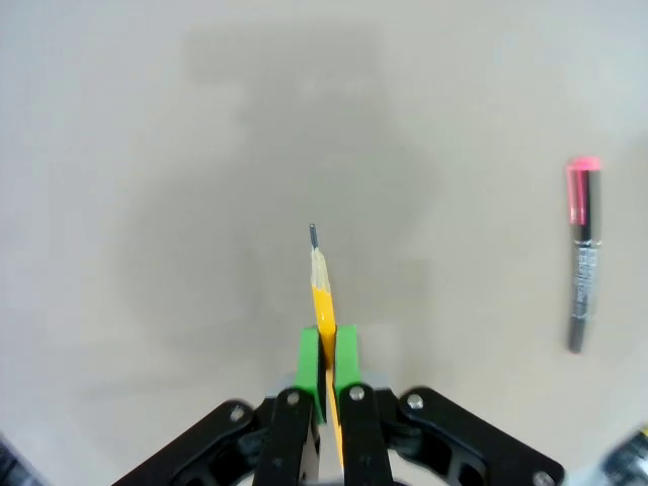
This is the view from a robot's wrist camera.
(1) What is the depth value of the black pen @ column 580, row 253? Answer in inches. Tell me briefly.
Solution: 7.1 inches or so.
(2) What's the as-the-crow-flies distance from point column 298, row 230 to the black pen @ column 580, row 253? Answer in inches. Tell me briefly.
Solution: Just about 6.4 inches.
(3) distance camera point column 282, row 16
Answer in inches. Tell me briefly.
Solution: Roughly 5.1 inches from the viewpoint.
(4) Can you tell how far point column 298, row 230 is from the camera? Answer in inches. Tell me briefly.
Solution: 6.5 inches from the camera.
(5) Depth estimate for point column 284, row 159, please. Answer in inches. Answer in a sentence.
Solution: It's 6.0 inches away.
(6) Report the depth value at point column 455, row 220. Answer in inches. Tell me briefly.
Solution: 6.7 inches or so.
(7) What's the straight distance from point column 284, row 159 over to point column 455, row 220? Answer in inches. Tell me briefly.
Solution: About 3.3 inches.
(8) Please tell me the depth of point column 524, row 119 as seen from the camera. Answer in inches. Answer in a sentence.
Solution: The camera is 6.0 inches from point column 524, row 119.
